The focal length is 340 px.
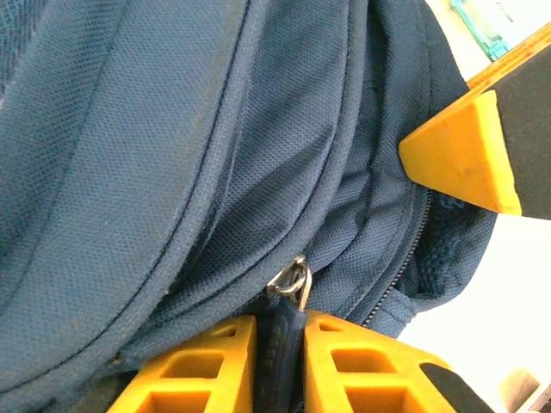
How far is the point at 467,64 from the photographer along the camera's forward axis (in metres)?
0.23

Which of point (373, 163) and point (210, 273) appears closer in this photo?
point (210, 273)

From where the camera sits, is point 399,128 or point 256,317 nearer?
point 256,317

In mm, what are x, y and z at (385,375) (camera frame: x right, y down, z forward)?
(20, 31, 60)

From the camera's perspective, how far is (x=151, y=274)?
2.57 inches

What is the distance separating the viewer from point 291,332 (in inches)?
2.89

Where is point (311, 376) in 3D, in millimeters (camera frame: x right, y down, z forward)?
(8, 33, 64)

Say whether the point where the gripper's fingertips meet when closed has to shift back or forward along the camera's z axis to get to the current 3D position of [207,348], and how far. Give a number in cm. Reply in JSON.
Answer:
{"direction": "back", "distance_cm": 2.2}

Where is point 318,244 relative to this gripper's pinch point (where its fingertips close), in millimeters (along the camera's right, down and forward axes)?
(13, -22, 5)

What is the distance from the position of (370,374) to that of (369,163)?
0.07 m

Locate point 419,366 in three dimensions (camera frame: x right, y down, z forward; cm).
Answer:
(2.8, 3.0, 6.2)

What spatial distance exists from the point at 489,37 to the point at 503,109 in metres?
0.20

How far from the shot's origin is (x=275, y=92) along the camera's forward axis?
0.09m

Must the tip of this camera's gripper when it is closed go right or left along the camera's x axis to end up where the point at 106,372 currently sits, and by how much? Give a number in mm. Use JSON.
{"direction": "left", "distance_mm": 32}

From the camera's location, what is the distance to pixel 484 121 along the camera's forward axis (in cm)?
8.4

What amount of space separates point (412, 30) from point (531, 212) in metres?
0.07

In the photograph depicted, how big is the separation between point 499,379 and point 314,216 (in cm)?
16.6

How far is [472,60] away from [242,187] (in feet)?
0.73

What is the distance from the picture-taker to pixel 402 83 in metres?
0.11

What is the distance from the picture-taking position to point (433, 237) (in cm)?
12.3

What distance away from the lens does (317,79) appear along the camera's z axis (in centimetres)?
8.8

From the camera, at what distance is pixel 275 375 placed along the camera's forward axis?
0.245 feet

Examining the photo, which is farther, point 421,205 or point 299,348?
point 421,205

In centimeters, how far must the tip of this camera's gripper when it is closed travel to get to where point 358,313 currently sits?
2.9
